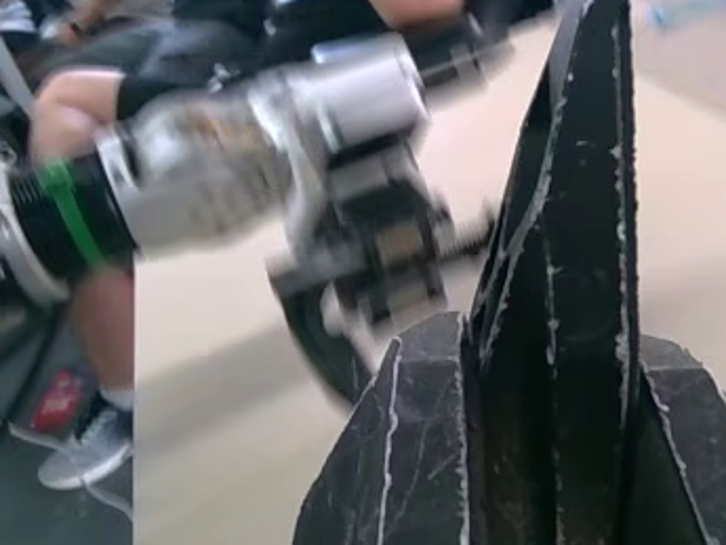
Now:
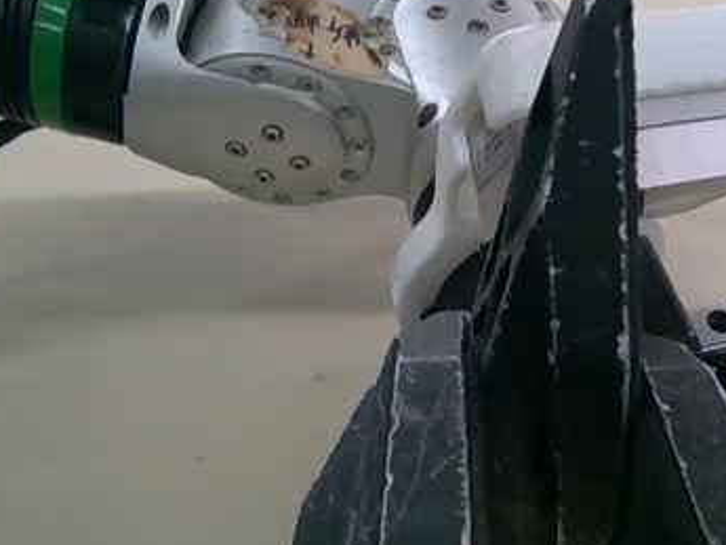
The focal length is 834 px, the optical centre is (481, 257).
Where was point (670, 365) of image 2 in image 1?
on the gripper
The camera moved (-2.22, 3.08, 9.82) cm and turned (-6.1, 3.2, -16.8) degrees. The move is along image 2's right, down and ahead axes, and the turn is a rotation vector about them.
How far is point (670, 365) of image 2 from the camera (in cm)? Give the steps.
Match in image 1: it moves with the camera, so can't triangulate
Depth by eye ≈ 7.8 cm
